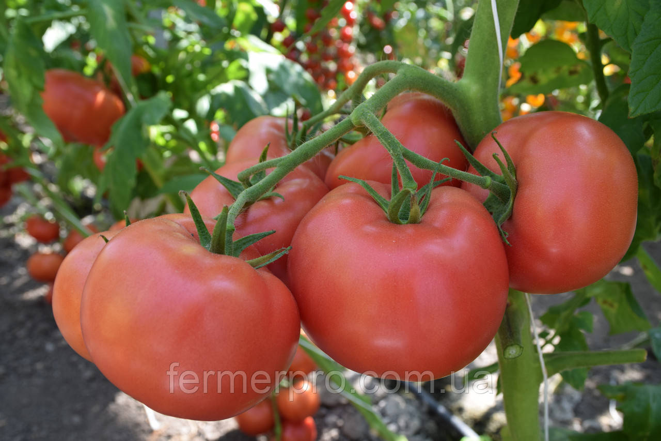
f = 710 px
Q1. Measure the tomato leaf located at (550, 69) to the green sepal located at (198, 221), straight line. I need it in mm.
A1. 271

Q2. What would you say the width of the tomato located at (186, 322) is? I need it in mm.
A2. 82

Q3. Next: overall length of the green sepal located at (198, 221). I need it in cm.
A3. 2.5

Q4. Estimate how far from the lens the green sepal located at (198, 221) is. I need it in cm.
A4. 28.2

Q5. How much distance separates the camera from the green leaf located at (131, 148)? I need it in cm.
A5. 53.9

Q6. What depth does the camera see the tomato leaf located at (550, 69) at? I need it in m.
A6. 0.447

